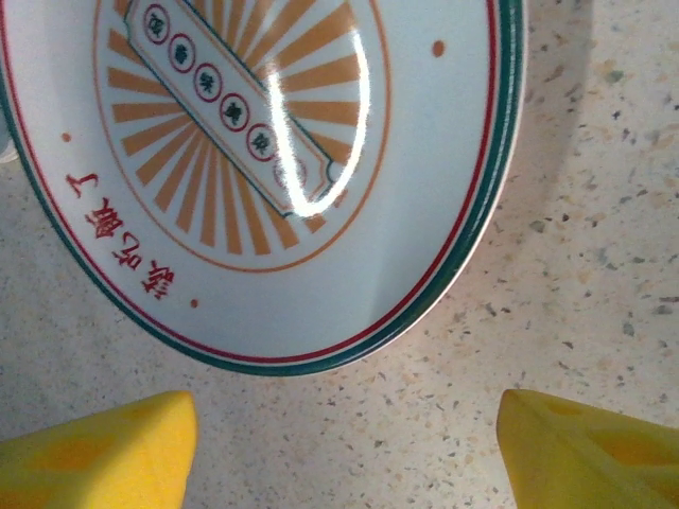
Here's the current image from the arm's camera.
Prompt: how far apart the point at <571, 441> and the plate seen at <266, 159>
Round it.
Response: 11 centimetres.

Prompt: Report the depth value at the plate seen at <266, 159>. Round it.
Response: 13 centimetres.

Prompt: Distance of the point at <571, 441> from camera < 3 centimetres?
Response: No.

Prompt: Taking 40 centimetres as the threshold, is the point at <149, 346> beyond it from the camera?
Response: No.

